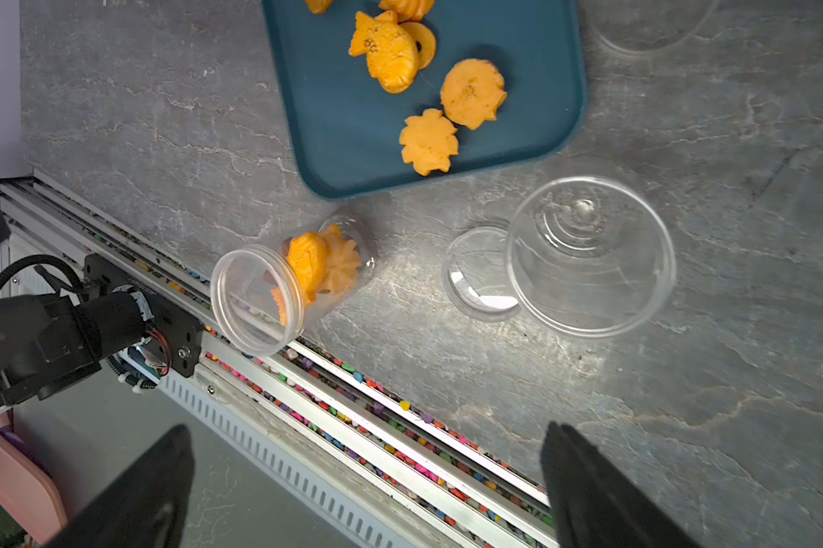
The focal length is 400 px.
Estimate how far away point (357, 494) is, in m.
0.392
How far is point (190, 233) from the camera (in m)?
0.434
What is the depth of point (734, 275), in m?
0.238
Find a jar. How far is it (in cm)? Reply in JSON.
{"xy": [289, 275], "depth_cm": 24.3}
